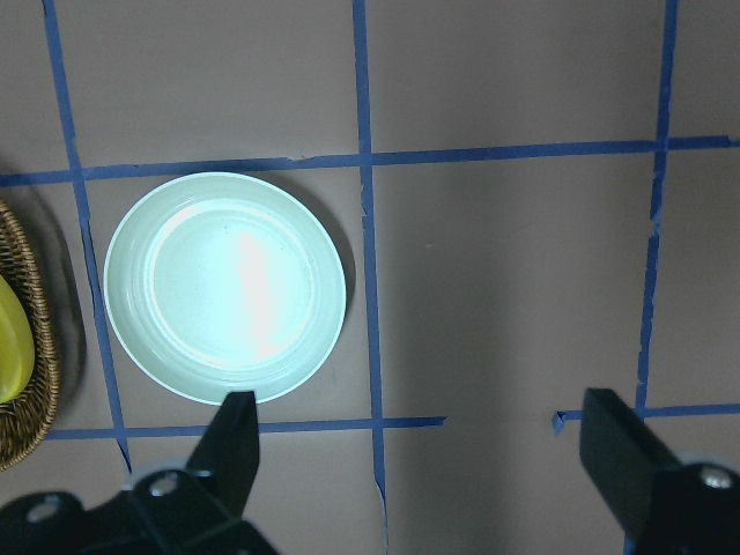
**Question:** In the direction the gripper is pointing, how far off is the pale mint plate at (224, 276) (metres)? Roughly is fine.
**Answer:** 0.29 m

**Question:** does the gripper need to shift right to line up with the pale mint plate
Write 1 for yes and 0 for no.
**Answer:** 0

